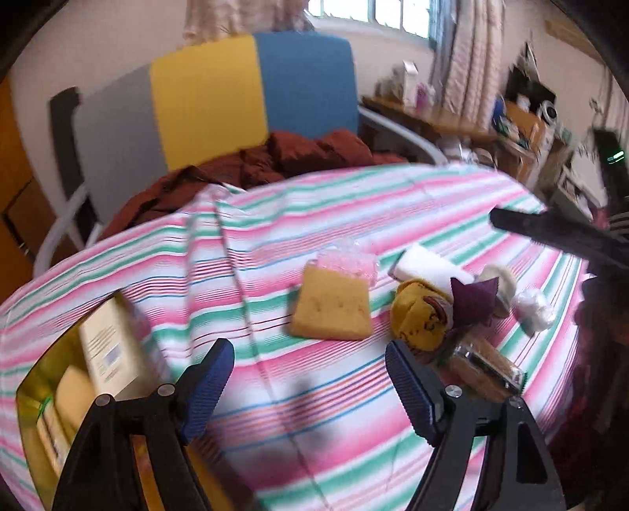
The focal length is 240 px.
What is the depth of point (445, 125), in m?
0.70
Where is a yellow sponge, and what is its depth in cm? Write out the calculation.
Location: (333, 304)
Opposite edges: (298, 299), (370, 316)
Apparent size = √((370 - 298)² + (316 - 299)²) = 74 px
Real size ≈ 6.5 cm
Distance from the camera = focal length × real size / apparent size = 240 × 6.5 / 74 = 21.1 cm
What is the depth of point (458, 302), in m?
0.20
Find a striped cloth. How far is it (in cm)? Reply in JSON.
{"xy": [309, 421], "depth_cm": 16.7}
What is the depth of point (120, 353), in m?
0.15
